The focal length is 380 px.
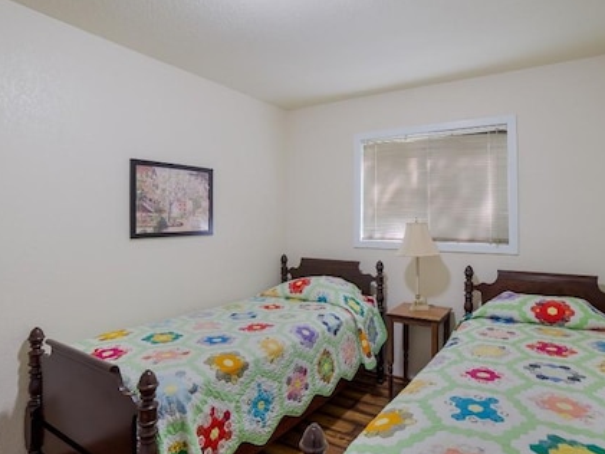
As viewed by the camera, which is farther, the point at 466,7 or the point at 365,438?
the point at 466,7

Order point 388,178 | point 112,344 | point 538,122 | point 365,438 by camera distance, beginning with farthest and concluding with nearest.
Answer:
1. point 388,178
2. point 538,122
3. point 112,344
4. point 365,438

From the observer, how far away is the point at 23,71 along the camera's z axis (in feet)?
7.09

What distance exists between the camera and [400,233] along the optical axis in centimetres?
325

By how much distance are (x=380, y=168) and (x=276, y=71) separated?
1185mm

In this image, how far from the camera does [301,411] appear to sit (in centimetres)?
226

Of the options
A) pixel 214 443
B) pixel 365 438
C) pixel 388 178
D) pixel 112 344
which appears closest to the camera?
pixel 365 438

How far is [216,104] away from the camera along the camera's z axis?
3.20 m

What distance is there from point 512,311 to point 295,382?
1437 millimetres

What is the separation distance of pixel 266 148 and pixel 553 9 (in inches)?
97.1

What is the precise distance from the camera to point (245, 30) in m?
2.30

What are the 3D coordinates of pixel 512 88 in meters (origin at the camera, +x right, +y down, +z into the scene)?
(1.57, -1.03, 2.71)

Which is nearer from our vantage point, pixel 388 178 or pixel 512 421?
pixel 512 421

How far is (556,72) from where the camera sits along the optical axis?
2558 mm

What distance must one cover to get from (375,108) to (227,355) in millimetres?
2416

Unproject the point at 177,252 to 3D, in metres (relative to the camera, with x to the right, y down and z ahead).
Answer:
(-0.90, 0.19, 2.91)

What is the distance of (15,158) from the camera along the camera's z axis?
2.13 m

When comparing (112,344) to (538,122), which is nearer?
(112,344)

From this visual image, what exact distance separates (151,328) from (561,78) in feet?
10.5

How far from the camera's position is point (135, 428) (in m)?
1.54

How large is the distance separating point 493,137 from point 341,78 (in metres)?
1.25

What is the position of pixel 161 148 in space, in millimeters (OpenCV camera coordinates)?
(-971, -547, 2801)

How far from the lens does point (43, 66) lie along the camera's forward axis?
2.23 metres
